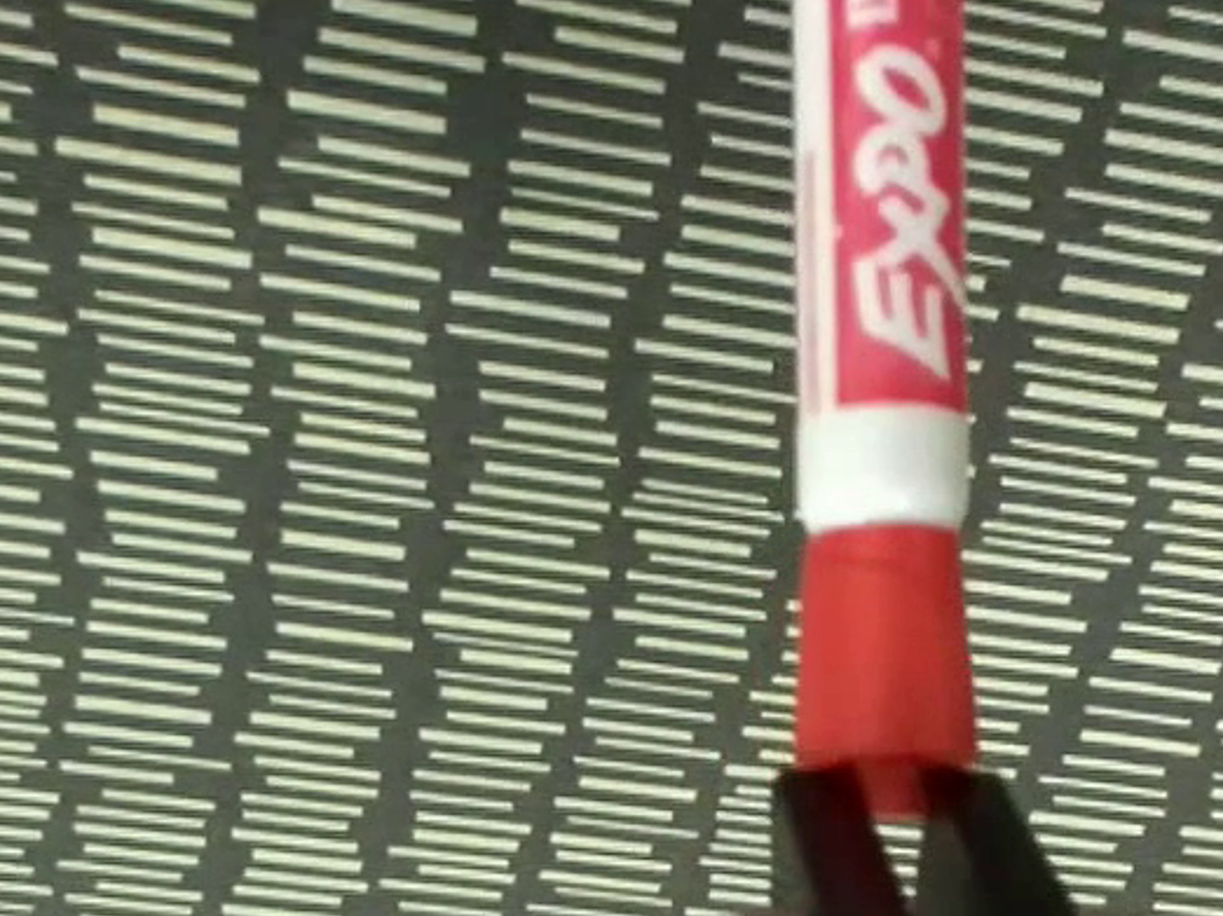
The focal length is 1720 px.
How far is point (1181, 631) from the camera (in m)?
0.355
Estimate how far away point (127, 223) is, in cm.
30.0
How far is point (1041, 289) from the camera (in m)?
0.312
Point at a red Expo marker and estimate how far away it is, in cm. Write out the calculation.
Position in the image: (882, 228)
Edge pixels: (798, 333), (965, 333)
Apparent size = 965 - 798 = 167 px
Real size ~ 1.7 cm
Distance from the camera = focal length * real size / apparent size = 1720 * 1.7 / 167 = 17.5 cm
